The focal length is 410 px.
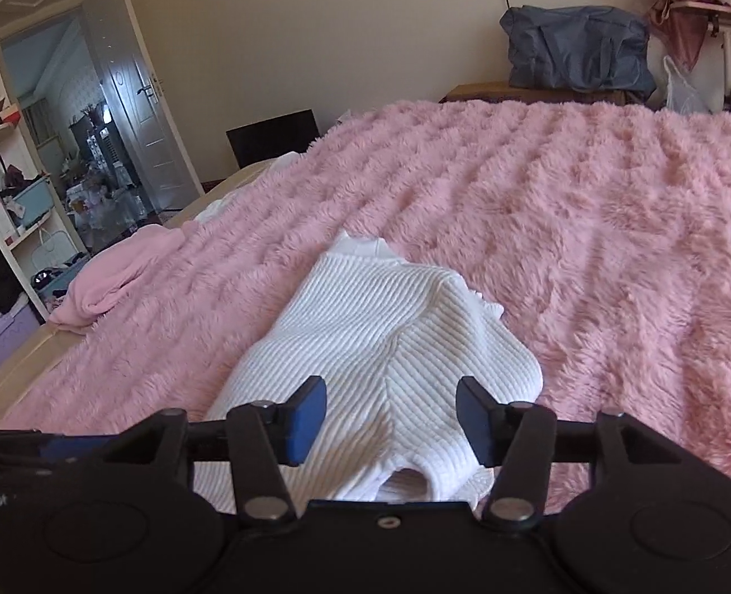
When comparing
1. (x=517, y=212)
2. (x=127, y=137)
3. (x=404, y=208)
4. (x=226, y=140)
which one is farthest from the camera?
(x=127, y=137)

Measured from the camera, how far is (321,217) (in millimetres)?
517

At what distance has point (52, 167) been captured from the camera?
362.3cm

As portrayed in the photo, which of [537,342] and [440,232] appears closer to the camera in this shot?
[537,342]

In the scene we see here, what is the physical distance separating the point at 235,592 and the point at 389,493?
0.16m

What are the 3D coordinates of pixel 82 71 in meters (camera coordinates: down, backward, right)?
(-2.004, -2.673, -2.600)

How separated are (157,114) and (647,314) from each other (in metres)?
2.92

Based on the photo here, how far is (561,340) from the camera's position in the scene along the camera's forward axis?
0.853 feet

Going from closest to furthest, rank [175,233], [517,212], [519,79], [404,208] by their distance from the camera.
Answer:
[517,212] → [404,208] → [175,233] → [519,79]

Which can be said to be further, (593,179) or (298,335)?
(593,179)

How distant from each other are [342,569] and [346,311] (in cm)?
29.0

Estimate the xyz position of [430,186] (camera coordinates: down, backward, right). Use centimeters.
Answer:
(-13.6, -49.4, 7.9)

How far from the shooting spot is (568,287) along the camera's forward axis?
298mm

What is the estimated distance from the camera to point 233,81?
2.13 m

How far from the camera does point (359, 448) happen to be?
206mm

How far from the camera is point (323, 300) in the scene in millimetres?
351

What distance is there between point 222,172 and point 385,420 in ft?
9.12

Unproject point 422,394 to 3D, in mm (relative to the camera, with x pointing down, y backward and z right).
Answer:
(55, -228, 32)

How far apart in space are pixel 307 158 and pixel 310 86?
4.882 ft

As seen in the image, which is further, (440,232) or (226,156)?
(226,156)

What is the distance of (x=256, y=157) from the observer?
227.9 cm

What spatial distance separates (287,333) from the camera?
31.8 cm

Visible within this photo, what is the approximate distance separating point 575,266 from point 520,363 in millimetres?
129
